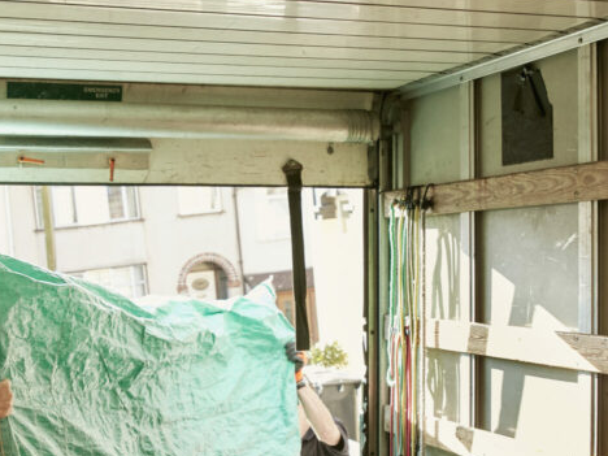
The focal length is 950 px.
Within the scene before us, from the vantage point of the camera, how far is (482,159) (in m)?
3.31

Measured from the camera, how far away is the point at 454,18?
2627 mm

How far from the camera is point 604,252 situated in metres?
2.74

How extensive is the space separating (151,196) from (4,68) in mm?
11093

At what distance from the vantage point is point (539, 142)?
119 inches

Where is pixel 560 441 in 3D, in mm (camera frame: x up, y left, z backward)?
(-646, -769, -2869)

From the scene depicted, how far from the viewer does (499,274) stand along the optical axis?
3197mm

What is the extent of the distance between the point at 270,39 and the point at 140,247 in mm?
11661

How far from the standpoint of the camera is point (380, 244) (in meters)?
3.84

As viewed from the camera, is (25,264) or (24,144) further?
(24,144)

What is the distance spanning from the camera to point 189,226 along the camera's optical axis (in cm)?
1440

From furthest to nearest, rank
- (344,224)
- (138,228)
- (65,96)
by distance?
(138,228) > (344,224) > (65,96)

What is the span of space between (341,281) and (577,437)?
5.57 meters

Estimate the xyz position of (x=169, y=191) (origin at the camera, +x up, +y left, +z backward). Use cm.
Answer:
(51, 196, -1366)

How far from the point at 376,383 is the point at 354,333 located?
4.14 meters

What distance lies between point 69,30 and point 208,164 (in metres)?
1.11

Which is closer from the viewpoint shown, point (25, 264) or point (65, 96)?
point (25, 264)

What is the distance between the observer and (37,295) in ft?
8.39

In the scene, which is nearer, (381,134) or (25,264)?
(25,264)

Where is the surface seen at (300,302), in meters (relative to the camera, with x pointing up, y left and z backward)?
(-0.28, 0.02, -3.52)

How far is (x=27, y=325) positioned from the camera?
2.53m

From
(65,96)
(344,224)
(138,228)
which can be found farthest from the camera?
(138,228)

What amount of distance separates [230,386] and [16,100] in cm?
123
